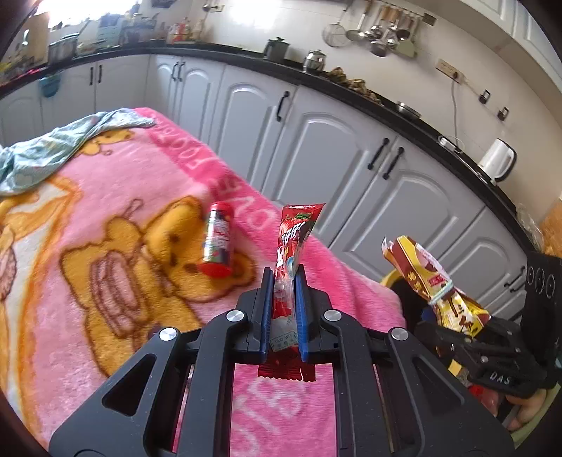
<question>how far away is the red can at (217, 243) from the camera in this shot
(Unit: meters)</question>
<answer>0.213 meters</answer>
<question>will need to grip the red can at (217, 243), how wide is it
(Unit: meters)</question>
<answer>0.029 meters</answer>
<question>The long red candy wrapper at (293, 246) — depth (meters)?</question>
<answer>0.117 meters</answer>
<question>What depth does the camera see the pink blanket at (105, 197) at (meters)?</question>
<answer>0.227 meters</answer>
